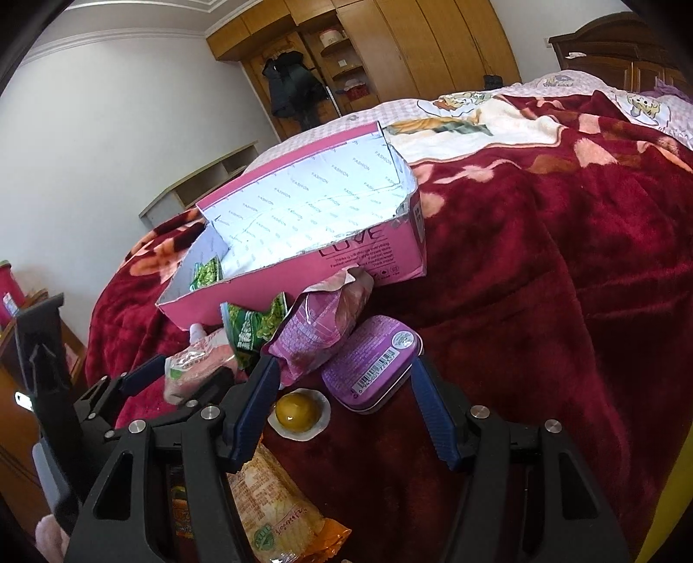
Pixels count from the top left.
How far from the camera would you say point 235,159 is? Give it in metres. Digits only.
1.83
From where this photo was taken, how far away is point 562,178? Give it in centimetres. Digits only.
18
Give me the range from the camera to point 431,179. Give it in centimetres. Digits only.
29
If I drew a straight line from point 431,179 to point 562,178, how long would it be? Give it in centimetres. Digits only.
16
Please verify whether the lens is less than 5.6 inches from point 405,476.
yes
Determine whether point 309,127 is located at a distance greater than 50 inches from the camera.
yes
